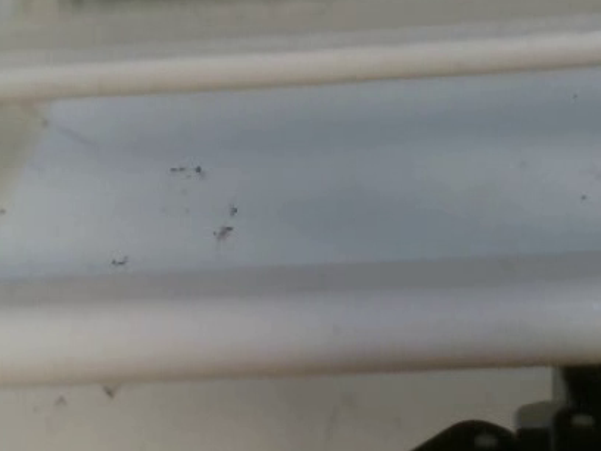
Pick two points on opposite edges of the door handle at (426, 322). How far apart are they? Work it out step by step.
Physical size: about 1.8 cm
Endpoints: (424, 262), (429, 368)
Size in pixels = sqrt((429 - 424)^2 + (368 - 262)^2) = 106 px
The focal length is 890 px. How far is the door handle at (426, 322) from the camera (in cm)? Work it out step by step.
Depth = focal length * physical size / size in pixels = 890 * 1.8 / 106 = 15.1 cm
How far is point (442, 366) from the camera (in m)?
0.149
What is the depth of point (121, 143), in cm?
34.0
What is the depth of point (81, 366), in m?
0.150
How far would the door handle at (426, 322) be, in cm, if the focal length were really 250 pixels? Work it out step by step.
Depth = focal length * physical size / size in pixels = 250 * 1.8 / 106 = 4.2 cm
